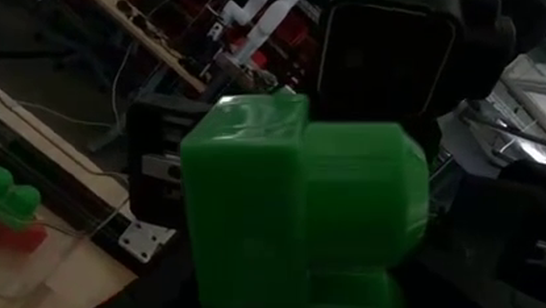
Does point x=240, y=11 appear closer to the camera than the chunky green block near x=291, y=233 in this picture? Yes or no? no
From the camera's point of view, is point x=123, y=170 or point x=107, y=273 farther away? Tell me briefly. Point x=123, y=170 is the farther one.
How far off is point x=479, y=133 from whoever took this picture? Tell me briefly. Close to 447 cm.
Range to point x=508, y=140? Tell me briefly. 443 cm from the camera.
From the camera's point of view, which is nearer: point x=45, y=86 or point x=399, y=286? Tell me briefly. Point x=399, y=286.
